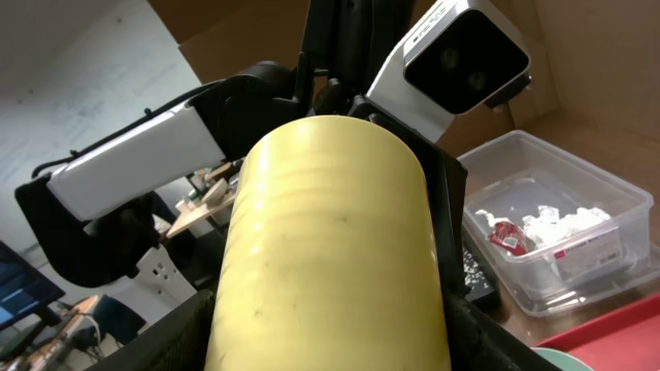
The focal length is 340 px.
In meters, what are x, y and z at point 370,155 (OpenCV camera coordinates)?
(0.012, -0.008, 0.093)

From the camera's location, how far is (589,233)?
402 millimetres

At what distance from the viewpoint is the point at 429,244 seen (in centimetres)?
9.2

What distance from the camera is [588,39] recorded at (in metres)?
0.624

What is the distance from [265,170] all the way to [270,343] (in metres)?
0.045

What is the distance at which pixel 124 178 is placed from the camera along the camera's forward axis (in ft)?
0.968

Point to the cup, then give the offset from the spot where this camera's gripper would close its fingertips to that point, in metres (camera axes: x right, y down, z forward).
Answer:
(330, 237), offset (0.001, -0.023, -0.018)

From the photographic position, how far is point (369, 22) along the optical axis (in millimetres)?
217

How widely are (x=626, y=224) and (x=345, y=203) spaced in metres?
0.479

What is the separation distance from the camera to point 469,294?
21.01 inches

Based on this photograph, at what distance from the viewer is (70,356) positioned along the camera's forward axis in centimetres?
139.9

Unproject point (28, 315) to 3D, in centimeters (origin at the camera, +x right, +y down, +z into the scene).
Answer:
(-132.1, 58.2, 146.9)

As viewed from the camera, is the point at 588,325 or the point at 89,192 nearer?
the point at 89,192

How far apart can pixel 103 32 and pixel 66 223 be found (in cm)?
239.7

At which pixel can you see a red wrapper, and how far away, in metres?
(505,232), 0.489 metres

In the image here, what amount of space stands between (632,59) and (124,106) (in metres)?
2.610

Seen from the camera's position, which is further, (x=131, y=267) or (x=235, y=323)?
(x=131, y=267)

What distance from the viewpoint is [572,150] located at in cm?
68.4

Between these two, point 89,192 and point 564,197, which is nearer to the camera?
point 89,192
